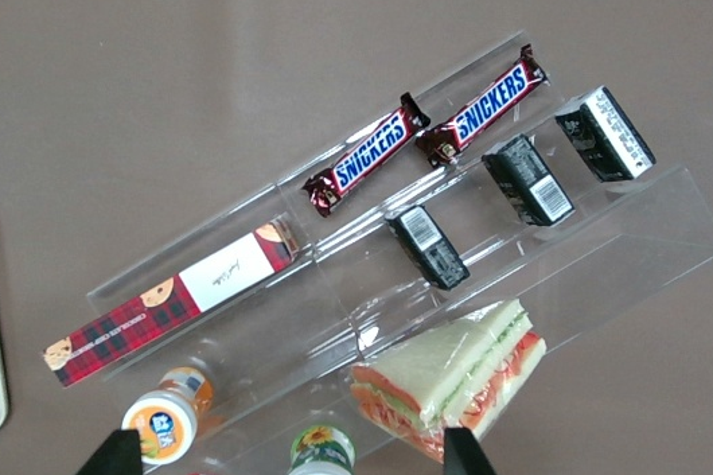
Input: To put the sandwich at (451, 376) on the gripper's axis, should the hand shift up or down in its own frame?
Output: down
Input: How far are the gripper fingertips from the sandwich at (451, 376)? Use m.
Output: approximately 0.19 meters
